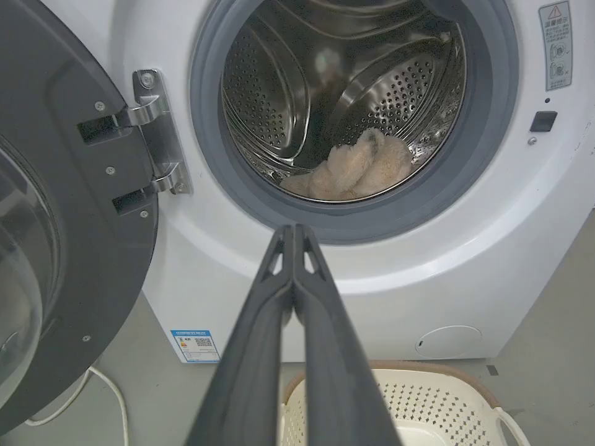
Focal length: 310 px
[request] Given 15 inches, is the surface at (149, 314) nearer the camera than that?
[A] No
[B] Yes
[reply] [A]
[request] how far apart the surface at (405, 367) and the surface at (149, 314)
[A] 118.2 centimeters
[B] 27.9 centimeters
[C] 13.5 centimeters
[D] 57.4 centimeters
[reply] [D]
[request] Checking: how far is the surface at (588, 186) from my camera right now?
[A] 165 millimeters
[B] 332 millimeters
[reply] [B]
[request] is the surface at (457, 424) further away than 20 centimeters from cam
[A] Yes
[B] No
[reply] [A]
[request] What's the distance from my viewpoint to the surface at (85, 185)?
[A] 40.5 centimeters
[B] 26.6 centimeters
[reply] [B]
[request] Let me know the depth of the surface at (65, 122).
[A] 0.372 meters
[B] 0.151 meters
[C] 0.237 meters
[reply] [C]
